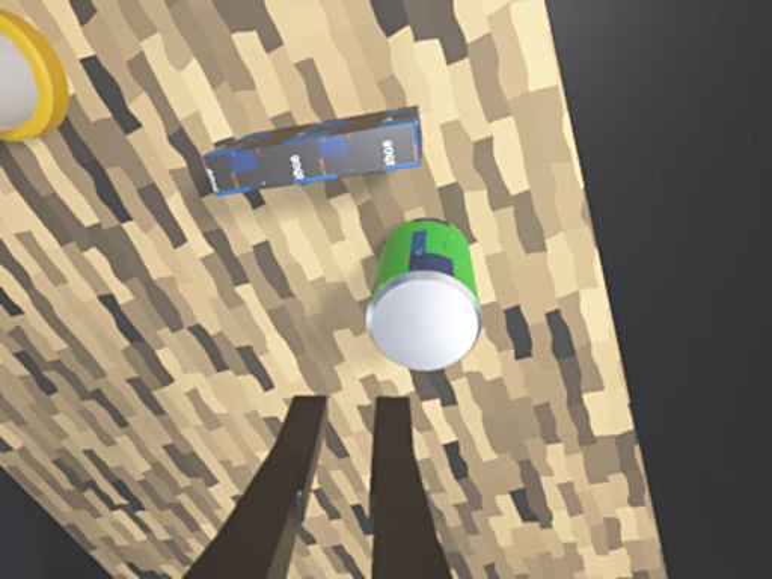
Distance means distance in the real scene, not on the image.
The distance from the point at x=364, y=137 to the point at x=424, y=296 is 4 in.
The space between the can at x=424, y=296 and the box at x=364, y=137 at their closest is 2 in.
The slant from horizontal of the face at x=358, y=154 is 0°.
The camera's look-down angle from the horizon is 62°.
